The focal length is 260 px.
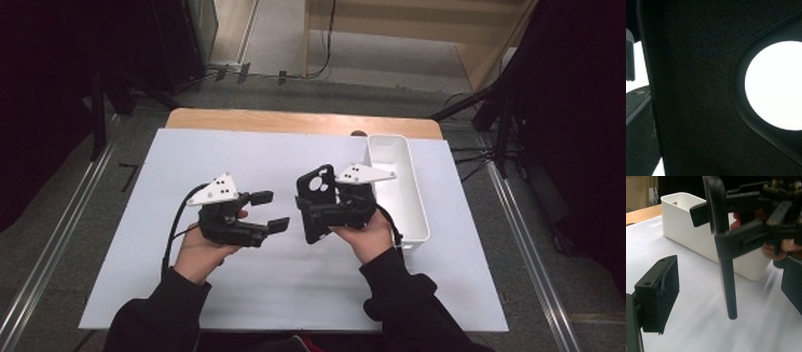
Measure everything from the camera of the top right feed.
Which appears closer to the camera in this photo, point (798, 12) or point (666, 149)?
point (798, 12)

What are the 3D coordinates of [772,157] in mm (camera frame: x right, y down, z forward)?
(17, 20, 75)

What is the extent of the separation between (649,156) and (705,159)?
0.017 m

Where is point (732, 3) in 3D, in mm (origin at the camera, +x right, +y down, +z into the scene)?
(5, -21, 65)

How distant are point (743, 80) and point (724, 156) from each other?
2.3 centimetres

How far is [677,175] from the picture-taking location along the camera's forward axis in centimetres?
8.4

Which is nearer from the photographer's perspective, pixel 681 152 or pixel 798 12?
pixel 798 12

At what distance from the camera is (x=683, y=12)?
2.72 inches

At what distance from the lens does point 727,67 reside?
0.234 feet

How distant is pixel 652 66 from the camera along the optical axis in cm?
7.6

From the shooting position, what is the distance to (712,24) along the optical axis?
0.224 ft

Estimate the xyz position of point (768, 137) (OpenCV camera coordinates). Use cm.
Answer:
(1.6, 1.4, 7.4)

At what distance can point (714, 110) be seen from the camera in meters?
0.076

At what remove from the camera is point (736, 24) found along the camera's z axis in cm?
6.7

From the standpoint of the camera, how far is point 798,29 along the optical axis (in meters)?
0.062

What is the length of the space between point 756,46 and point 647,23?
1.13 inches

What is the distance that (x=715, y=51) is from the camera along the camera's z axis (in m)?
0.071
